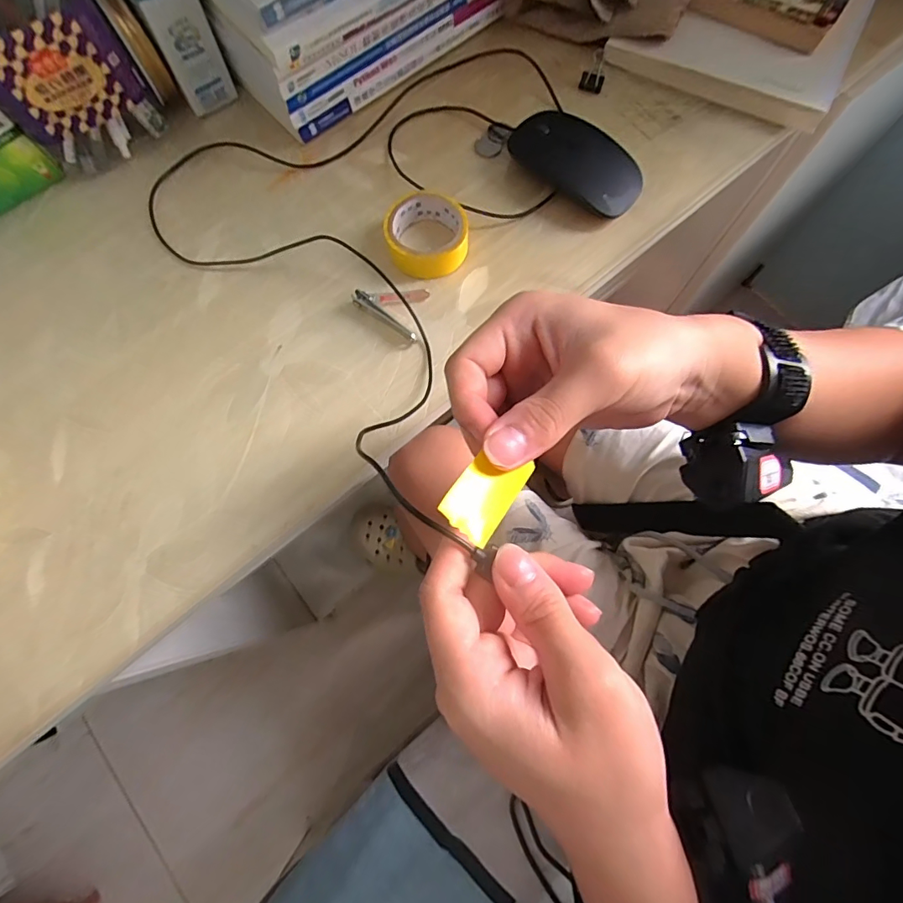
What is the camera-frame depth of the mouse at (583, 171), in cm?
37.1
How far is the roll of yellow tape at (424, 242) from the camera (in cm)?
35.5
